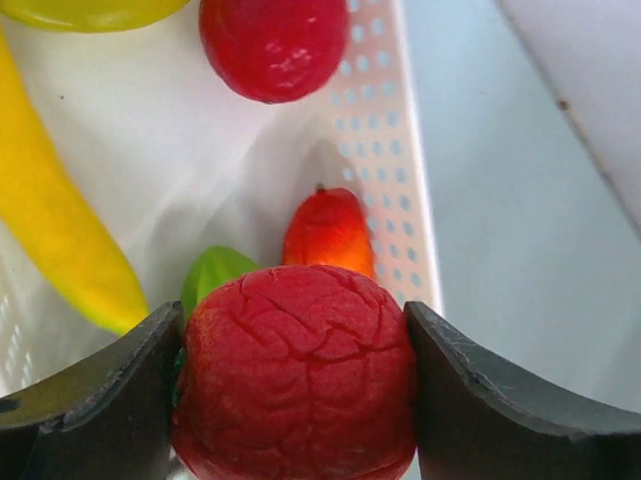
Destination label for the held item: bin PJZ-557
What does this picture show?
A gripper holds a wrinkled red object over a white container of colourful items that look like fruit and vegetables.

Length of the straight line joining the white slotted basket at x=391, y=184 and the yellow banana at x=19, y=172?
About 0.181 m apart.

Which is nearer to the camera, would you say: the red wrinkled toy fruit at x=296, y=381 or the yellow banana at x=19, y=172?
Should be the red wrinkled toy fruit.

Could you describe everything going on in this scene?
A dark gripper is holding a shiny, wrinkled red object above a white container with small holes in its side. Inside the container are several colourful fruit- or vegetable-like items in yellow, red, orange-red and green. A plain pale grey surface lies to the right of the container.

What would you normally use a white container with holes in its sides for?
Holding or storing things

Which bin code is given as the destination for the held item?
PJZ-557

